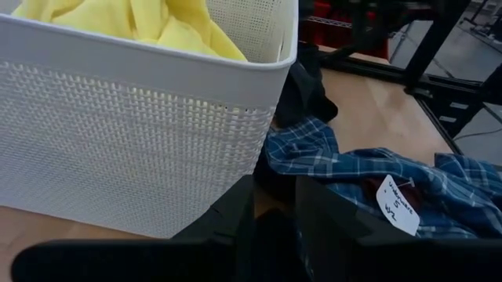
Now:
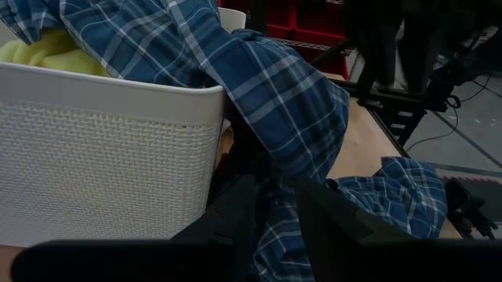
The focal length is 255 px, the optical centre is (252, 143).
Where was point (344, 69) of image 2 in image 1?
[386, 52]
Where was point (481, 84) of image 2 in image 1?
out of view
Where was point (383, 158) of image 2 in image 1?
[437, 155]
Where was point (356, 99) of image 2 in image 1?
[403, 87]
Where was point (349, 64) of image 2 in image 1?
[391, 47]
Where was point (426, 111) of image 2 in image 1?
[484, 104]
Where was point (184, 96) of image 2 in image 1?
[242, 68]
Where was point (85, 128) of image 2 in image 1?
[120, 101]
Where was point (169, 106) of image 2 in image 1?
[221, 80]
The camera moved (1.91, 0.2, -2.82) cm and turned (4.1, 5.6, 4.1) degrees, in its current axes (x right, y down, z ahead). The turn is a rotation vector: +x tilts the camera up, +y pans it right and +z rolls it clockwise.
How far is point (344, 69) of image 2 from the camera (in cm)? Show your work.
Match in image 1: (386, 52)
Lens distortion: small
Corrected for the turn = (386, 52) rotated by (-4.1, -5.6, -4.1) degrees = (347, 68)
Parallax in x = 347 − 344 = 3 px, too small to triangulate
Estimated depth ≈ 225.0 cm
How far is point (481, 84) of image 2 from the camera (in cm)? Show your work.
Match in image 1: out of view, so can't triangulate
Estimated depth ≈ 369.8 cm
